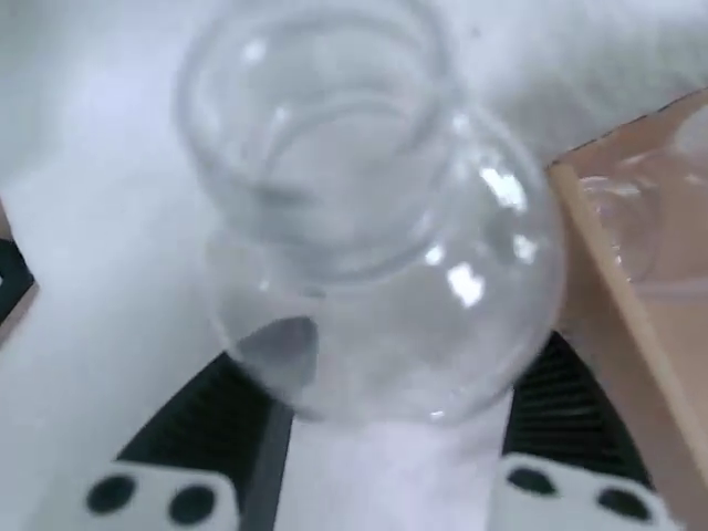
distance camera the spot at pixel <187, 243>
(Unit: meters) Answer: The distance between the lens and the spot at pixel <187, 243> is 0.156 meters.
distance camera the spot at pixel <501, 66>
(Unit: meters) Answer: The distance between the lens and the spot at pixel <501, 66> is 0.177 meters.
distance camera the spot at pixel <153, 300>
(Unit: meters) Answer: The distance between the lens and the spot at pixel <153, 300> is 0.151 meters.
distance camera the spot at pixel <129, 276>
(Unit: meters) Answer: The distance between the lens and the spot at pixel <129, 276> is 0.152 meters.
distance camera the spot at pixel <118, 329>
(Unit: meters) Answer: The distance between the lens and the spot at pixel <118, 329> is 0.149 meters.
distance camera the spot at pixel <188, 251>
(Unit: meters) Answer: The distance between the lens and the spot at pixel <188, 251> is 0.156 meters.
